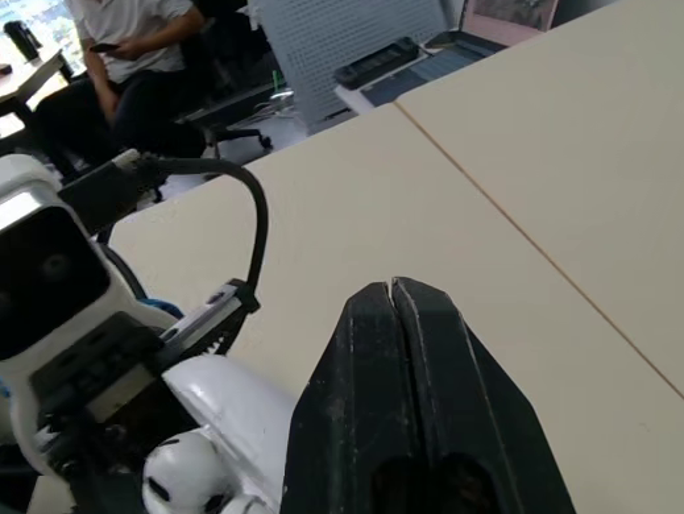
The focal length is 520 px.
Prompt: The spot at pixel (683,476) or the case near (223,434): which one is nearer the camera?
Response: the case near (223,434)

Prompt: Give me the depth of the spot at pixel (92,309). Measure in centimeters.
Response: 15.6 cm

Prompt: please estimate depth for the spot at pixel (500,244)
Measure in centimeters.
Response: 37.8 cm

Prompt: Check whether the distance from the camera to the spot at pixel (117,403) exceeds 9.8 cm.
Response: yes

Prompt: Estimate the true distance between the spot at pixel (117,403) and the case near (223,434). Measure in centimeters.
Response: 6.1 cm

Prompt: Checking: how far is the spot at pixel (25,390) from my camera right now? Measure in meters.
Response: 0.147 m

